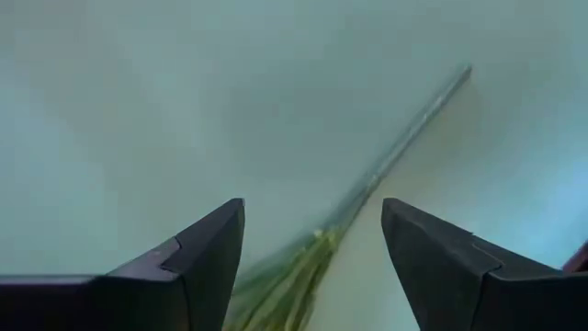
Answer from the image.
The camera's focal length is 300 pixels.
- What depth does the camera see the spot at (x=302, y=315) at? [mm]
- Roughly 199 mm.
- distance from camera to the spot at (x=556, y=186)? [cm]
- Roughly 16.4 cm.
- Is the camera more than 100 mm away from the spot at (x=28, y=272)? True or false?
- True.
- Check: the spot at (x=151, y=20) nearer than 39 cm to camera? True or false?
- True.
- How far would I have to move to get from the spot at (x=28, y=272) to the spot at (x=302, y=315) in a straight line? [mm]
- Roughly 218 mm.
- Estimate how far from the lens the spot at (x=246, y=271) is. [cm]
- Roughly 20.7 cm.
